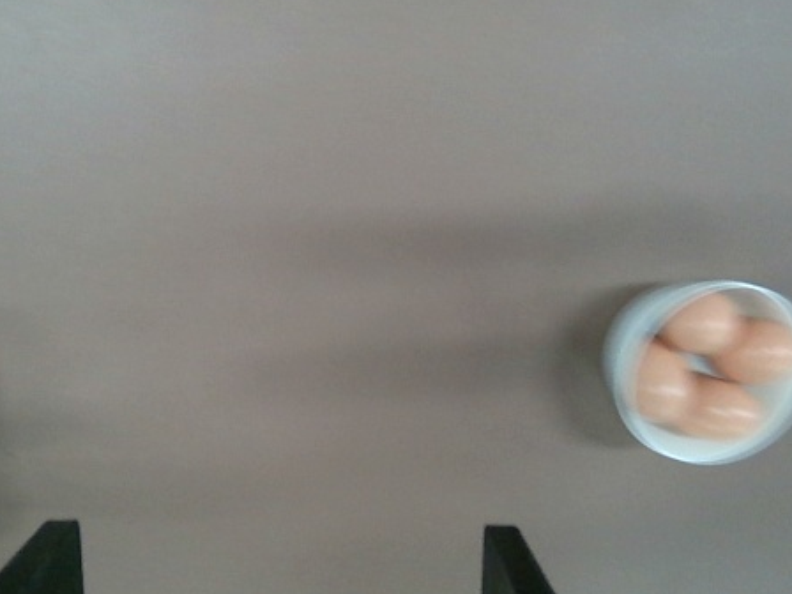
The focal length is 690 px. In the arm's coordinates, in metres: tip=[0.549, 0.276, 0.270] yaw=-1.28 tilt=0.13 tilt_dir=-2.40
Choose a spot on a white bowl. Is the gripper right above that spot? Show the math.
White bowl: pixel (644, 315)
Where the gripper would land: (286, 284)
Offset right in the image ≈ 0.218 m
Offset up in the image ≈ -0.016 m
Image right, in the arm's axes = (cos(yaw), sin(yaw)) = (cos(-1.28), sin(-1.28)) = (0.287, -0.958)
Image up, in the arm's axes = (-sin(yaw), cos(yaw)) = (0.958, 0.287)
Move = offset right × image right + offset up × image up = 0.218 × (0.287, -0.958) + (-0.016) × (0.958, 0.287) = (0.047, -0.213) m
New position = tip + move = (0.549, 0.276) + (0.047, -0.213) = (0.596, 0.063) m
Length of the move = √(0.047² + (-0.213)²) = 0.218 m
Lined up (within 0.02 m)? 0.218 ≥ 0.02, so no
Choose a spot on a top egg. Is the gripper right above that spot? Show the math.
Top egg: pixel (704, 327)
Where the gripper would land: (286, 284)
Offset right in the image ≈ 0.246 m
Offset up in the image ≈ -0.020 m
Image right, in the arm's axes = (cos(yaw), sin(yaw)) = (cos(-1.28), sin(-1.28)) = (0.287, -0.958)
Image up, in the arm's axes = (-sin(yaw), cos(yaw)) = (0.958, 0.287)
Move = offset right × image right + offset up × image up = 0.246 × (0.287, -0.958) + (-0.020) × (0.958, 0.287) = (0.051, -0.241) m
New position = tip + move = (0.549, 0.276) + (0.051, -0.241) = (0.600, 0.035) m
Length of the move = √(0.051² + (-0.241)²) = 0.246 m
Lined up (within 0.02 m)? 0.246 ≥ 0.02, so no
